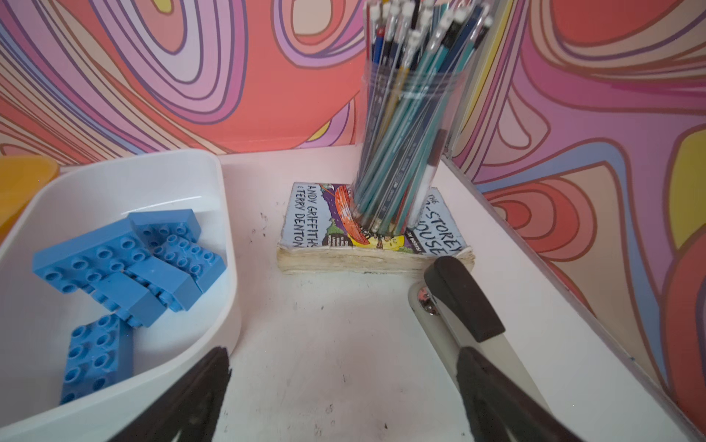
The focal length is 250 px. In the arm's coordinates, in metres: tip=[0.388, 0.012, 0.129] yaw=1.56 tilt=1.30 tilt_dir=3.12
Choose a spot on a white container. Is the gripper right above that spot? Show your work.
White container: at (92, 197)
Spot straight below the gripper: (331, 429)
Error right in the picture ≈ -0.267 m
Error up in the picture ≈ 0.184 m
Picture right, in the arm's axes = (cos(yaw), sin(yaw)) = (cos(1.56), sin(1.56)) = (0.011, 1.000)
Picture up, in the arm's axes = (-sin(yaw), cos(yaw)) = (-1.000, 0.011)
Move = error right × picture right + error up × picture up = -0.267 × (0.011, 1.000) + 0.184 × (-1.000, 0.011) = (-0.187, -0.265) m
New position = tip + move = (0.388, 0.012) + (-0.187, -0.265) = (0.201, -0.253) m
Distance to move = √((-0.187)² + (-0.265)²) = 0.324 m
Lined up (within 0.02 m)? 0.324 ≥ 0.02, so no
